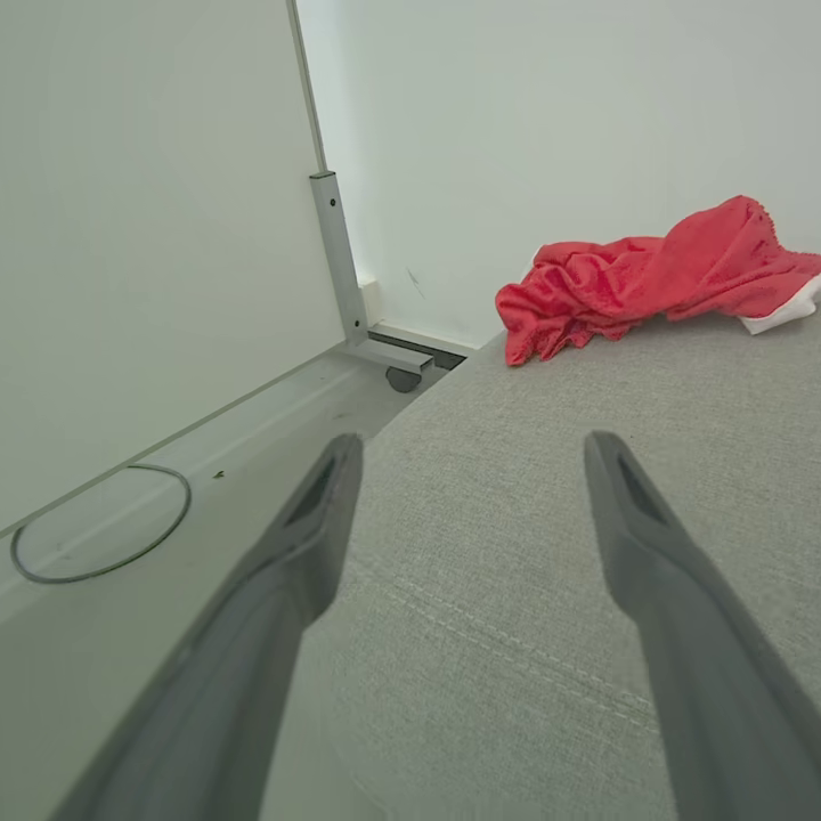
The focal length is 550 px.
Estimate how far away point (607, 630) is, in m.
0.23
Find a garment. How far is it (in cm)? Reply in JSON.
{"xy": [717, 266], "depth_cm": 37.7}
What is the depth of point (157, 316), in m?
0.74
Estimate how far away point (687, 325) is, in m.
0.41
